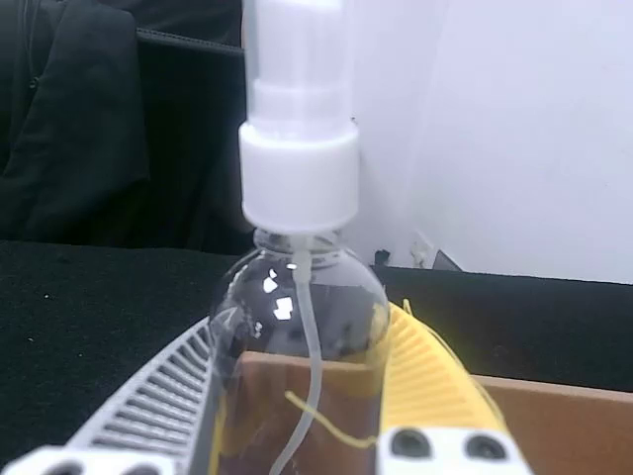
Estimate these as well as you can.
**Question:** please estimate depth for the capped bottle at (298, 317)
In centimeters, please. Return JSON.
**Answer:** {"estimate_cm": 9}

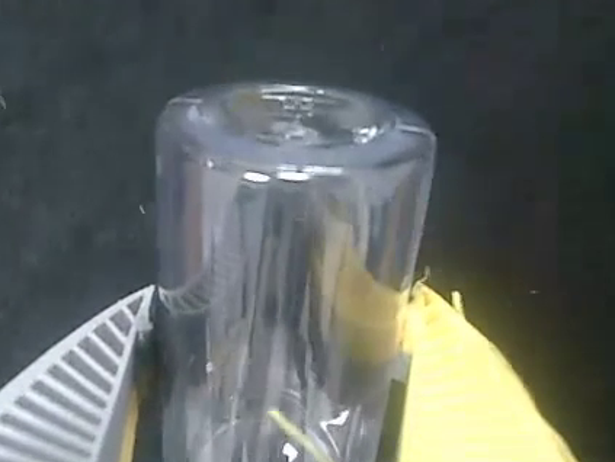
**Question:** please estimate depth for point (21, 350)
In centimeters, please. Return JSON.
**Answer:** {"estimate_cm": 17}

